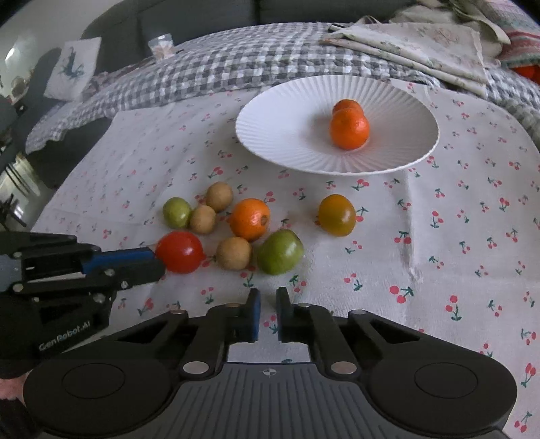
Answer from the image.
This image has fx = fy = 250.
- Because of the tomato seen at column 179, row 249, which side of the frame is the risky lane, left or right?
A) left
B) right
- A
- Were the photo reflected across its horizontal midline, where would the cherry-print cloth seen at column 439, row 255 end up, left or right?
A) right
B) left
- A
- If objects are stored in an array ordered by image column, with index 0 at the left, which gets index 0: the tomato seen at column 179, row 249 or the green fruit seen at column 282, row 250?
A) the tomato
B) the green fruit
- A
